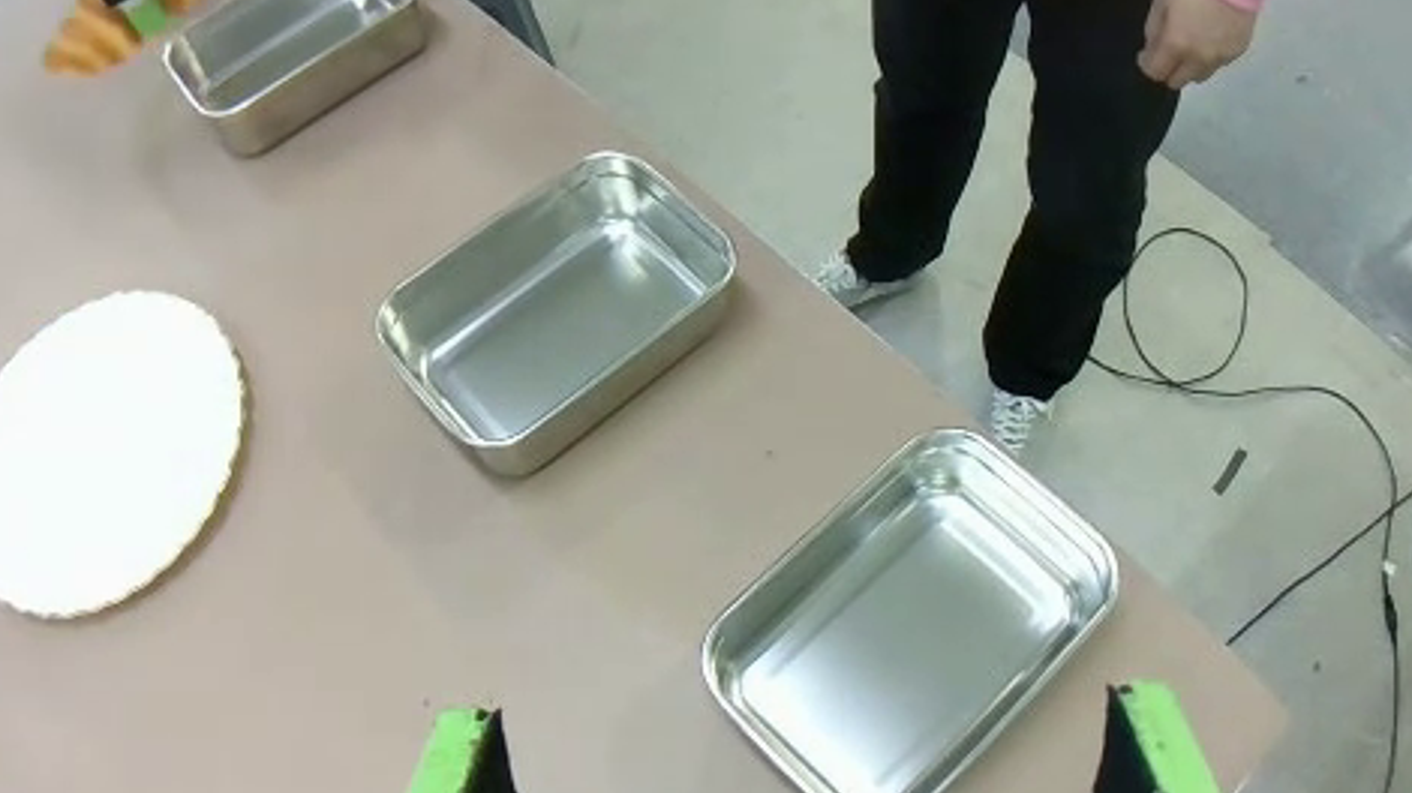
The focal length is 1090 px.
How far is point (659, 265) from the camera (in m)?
0.647
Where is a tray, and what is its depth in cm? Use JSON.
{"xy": [911, 626], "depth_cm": 54.6}
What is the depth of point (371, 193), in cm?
69.3
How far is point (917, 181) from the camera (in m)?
1.433
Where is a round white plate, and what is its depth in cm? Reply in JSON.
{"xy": [103, 434], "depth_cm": 60.0}
